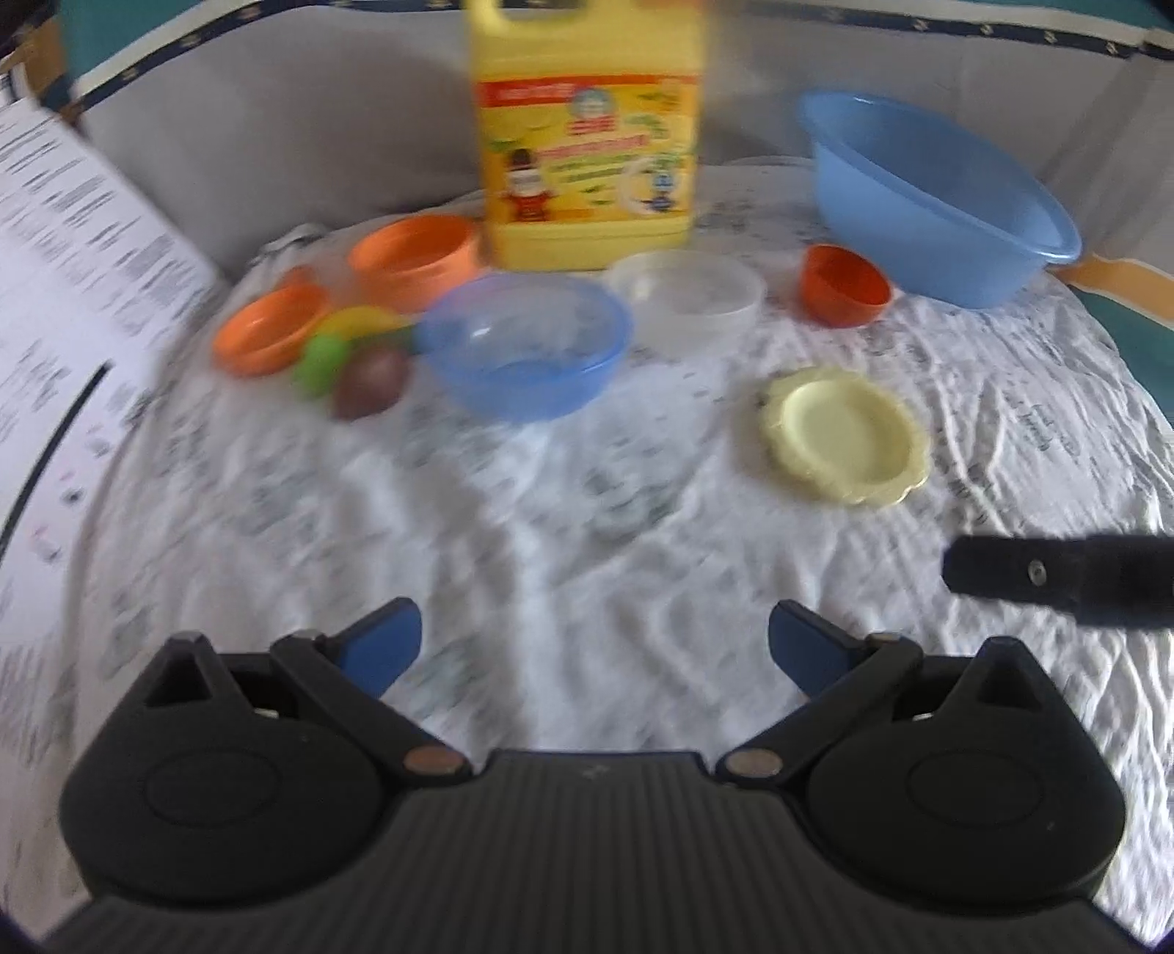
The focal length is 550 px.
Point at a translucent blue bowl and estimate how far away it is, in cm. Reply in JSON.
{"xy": [525, 346], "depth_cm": 30.2}
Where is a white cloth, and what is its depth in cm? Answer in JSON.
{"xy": [588, 558], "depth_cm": 23.3}
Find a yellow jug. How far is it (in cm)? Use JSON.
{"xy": [588, 140], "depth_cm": 30.8}
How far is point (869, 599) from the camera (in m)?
0.21
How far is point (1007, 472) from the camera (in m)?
0.26
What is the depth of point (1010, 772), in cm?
4.6
